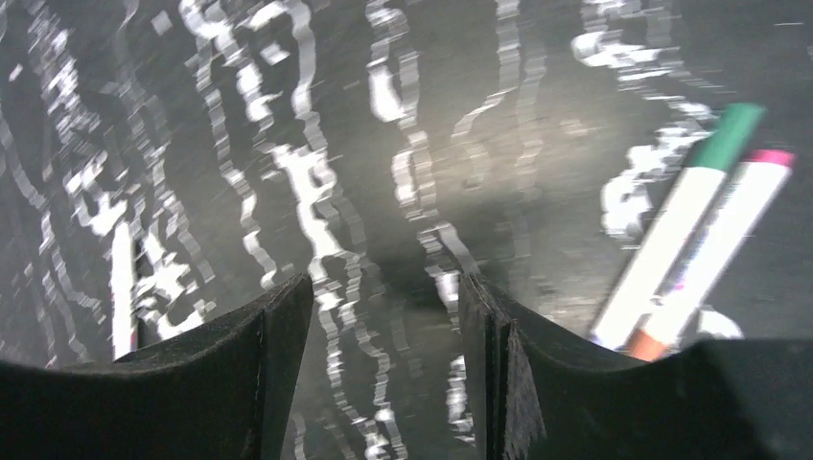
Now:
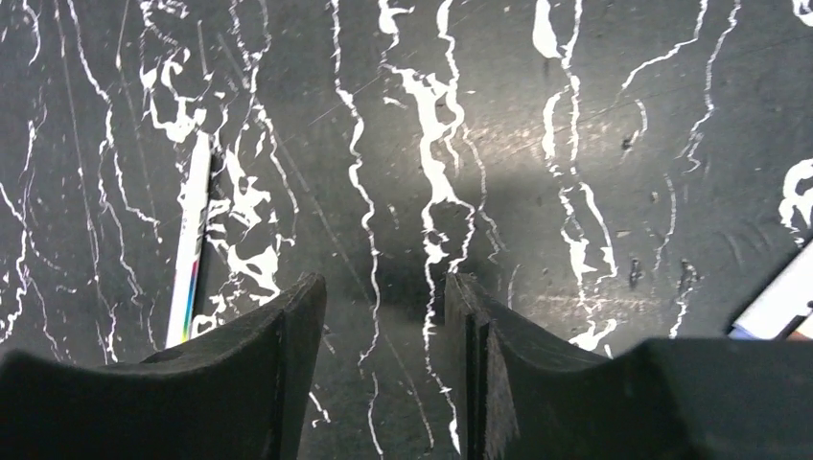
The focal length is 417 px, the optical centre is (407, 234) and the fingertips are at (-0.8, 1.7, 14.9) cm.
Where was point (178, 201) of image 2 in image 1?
[108, 287]
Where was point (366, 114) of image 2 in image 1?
[253, 189]
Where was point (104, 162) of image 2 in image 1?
[45, 260]
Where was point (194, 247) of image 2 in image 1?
[129, 322]
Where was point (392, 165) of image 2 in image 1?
[280, 230]
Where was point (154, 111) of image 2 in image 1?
[83, 210]
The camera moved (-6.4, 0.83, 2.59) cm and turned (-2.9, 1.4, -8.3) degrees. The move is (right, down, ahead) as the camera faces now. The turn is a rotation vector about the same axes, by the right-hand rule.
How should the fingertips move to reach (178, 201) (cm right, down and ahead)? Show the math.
In image 1: (108, 287)
Lens distortion: small
Corrected for the turn = (108, 287) rotated by (2.9, -1.4, 8.3) degrees = (90, 221)
Parallax in x = 90 − 178 = -88 px
Pixels from centre = 90 − 407 = -317 px
Depth = (focal length × move right − pixels from centre × move ahead) / parallax = (417 × (-6.4) − (-317) × 2.59) / (-88) = (-2668.8 − (-821.03)) / (-88) = -1847.77 / (-88) = 21.0 cm
Right of the camera = (x − centre x) × depth / focal length = (178 − 407) × 21.0 / 417 = -11.5 cm
Down from the camera = (y − centre y) × depth / focal length = (201 − 234) × 21.0 / 417 = -1.7 cm
From the fingertips = (right, down, depth) − fingertips = (-11.5, -1.7, 21.0) − (-0.8, 1.7, 14.9) = (-10.7, -3.4, 6.1) cm
Is that point where the fingertips would close? no
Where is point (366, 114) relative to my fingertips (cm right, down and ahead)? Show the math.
In image 1: (253, 189)
Lens distortion: small
Corrected for the turn = (253, 189) rotated by (2.9, -1.4, 8.3) degrees = (250, 144)
Parallax in x = 250 − 366 = -116 px
Pixels from centre = 250 − 407 = -157 px
Depth = (focal length × move right − pixels from centre × move ahead) / parallax = (417 × (-6.4) − (-157) × 2.59) / (-116) = (-2668.8 − (-406.63)) / (-116) = -2262.17 / (-116) = 19.5 cm
Right of the camera = (x − centre x) × depth / focal length = (366 − 407) × 19.5 / 417 = -1.9 cm
Down from the camera = (y − centre y) × depth / focal length = (114 − 234) × 19.5 / 417 = -5.6 cm
From the fingertips = (right, down, depth) − fingertips = (-1.9, -5.6, 19.5) − (-0.8, 1.7, 14.9) = (-1.1, -7.3, 4.6) cm
Is that point where the fingertips would close? no
